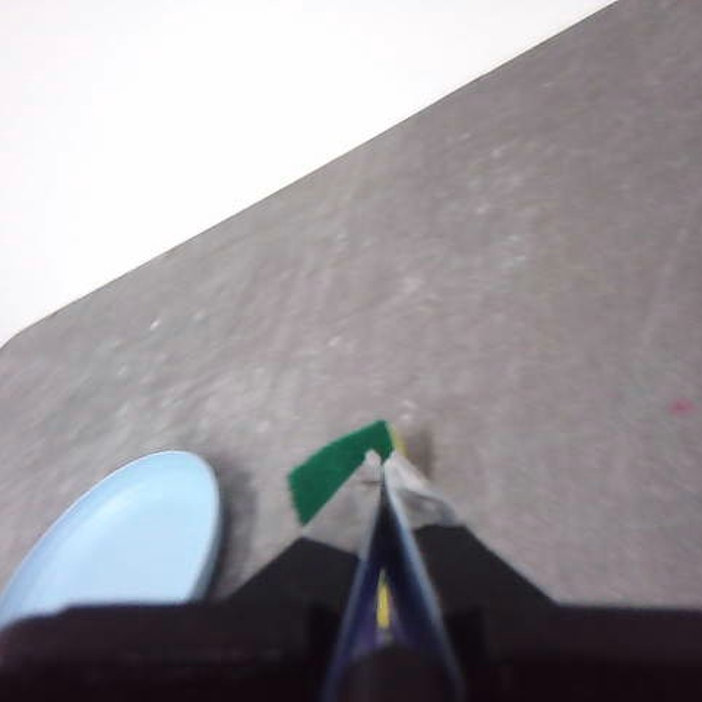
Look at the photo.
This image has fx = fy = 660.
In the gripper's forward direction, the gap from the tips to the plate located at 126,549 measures 27 centimeters.
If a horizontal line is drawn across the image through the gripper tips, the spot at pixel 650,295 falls above it.
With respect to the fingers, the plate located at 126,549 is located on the left.
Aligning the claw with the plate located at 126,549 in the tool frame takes 18 centimeters left and 23 centimeters down.
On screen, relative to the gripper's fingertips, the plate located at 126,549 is lower.
